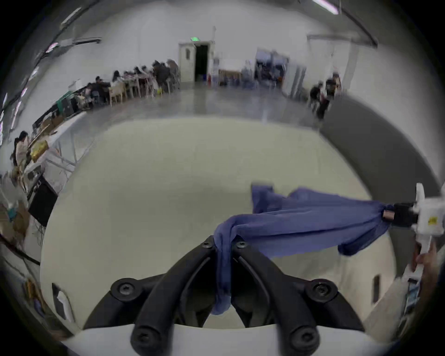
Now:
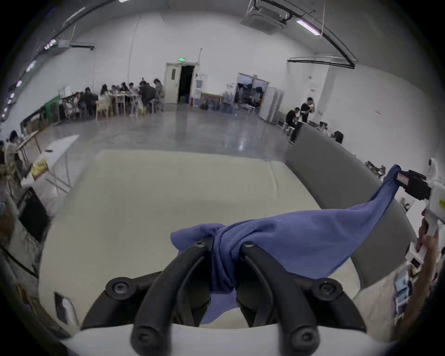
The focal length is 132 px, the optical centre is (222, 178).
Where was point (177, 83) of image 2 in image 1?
[192, 63]
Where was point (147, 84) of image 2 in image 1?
[161, 64]
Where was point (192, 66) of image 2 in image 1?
[207, 45]
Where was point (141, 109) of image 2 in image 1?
[156, 89]
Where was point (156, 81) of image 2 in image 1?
[169, 61]
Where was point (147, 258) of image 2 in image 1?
[153, 243]
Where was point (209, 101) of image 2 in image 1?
[228, 78]
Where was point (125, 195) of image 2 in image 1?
[133, 164]
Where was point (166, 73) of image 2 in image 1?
[179, 53]
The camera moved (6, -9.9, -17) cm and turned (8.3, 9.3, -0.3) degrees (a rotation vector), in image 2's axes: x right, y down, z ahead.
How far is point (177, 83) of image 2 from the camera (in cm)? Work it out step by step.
In image 1: (192, 63)
Lens distortion: too large to triangulate
Estimated depth ≈ 507.2 cm
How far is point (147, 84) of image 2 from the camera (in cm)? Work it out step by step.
In image 1: (161, 64)
Lens distortion: too large to triangulate
Estimated depth ≈ 312.2 cm
